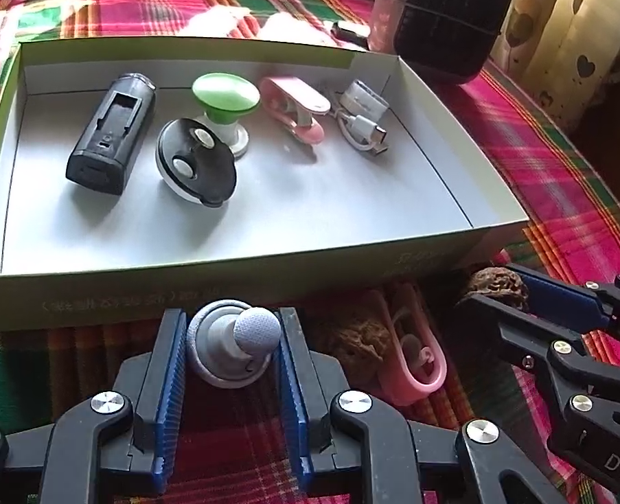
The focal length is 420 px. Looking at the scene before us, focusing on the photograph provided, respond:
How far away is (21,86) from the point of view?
0.551ft

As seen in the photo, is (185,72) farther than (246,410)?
Yes

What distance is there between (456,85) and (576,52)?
624mm

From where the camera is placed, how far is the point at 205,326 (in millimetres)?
112

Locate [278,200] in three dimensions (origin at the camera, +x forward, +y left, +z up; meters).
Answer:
(0.197, 0.015, 0.024)

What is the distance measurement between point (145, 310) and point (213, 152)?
3.08 inches

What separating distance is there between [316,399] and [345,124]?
0.20 metres

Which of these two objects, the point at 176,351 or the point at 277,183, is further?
the point at 277,183

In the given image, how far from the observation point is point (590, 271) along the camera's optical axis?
0.26m

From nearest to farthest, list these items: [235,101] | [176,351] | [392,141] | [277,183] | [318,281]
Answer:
[176,351], [318,281], [235,101], [277,183], [392,141]

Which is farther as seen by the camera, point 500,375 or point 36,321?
point 500,375

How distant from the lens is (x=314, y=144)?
0.732 ft

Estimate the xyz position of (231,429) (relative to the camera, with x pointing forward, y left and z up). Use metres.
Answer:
(0.132, 0.024, -0.060)

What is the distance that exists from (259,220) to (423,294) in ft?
0.28

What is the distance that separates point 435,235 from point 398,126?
0.13m

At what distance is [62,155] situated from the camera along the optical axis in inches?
6.61

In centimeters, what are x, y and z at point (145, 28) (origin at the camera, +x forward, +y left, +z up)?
(25.9, 11.5, 16.3)

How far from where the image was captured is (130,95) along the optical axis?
174 mm

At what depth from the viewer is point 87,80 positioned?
7.62 inches

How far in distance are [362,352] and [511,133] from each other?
29.6 centimetres

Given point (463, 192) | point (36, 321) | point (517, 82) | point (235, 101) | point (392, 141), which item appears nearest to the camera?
point (36, 321)

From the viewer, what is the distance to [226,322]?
10.8 centimetres

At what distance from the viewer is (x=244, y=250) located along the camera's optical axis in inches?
6.84
